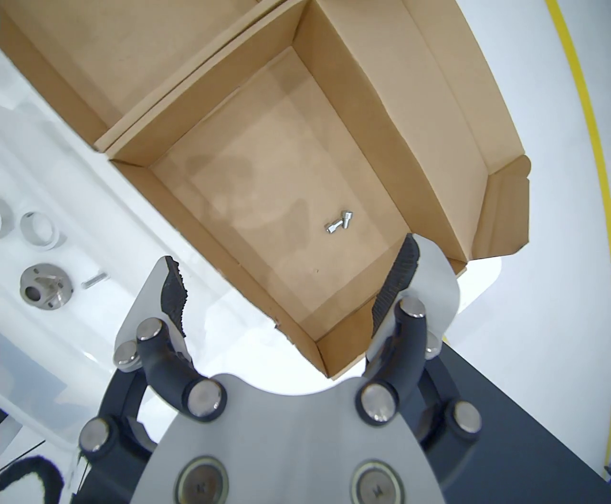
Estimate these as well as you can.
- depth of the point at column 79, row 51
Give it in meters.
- 0.205m
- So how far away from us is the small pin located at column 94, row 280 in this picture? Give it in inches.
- 10.3in
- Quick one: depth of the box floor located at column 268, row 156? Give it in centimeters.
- 25.9cm
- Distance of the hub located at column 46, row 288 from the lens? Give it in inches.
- 9.3in
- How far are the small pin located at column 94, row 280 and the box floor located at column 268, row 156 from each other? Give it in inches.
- 9.7in
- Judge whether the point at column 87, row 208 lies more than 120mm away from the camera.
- yes
